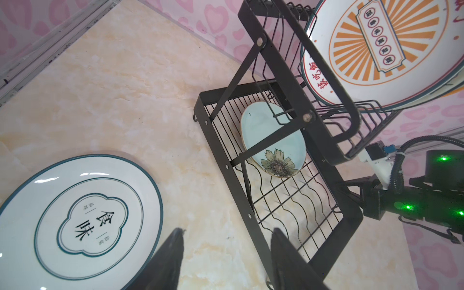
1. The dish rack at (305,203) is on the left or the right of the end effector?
For the dish rack at (305,203), it's right.
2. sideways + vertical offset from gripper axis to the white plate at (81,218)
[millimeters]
The in-plane displacement from the gripper axis to the white plate at (81,218) amounts to 218 millimeters to the left and 116 millimeters down.
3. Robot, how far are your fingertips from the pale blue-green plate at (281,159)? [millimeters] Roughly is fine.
That's about 351 millimeters.
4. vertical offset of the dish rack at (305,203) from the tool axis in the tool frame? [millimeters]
For the arm to point straight at the dish rack at (305,203), its up/down shift in the gripper frame is 242 millimeters down.
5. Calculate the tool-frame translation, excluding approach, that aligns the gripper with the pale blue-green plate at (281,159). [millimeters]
You'd move 146 millimeters to the right and 130 millimeters down.
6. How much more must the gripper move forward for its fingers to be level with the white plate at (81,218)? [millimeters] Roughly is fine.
The white plate at (81,218) is 115 millimeters ahead.
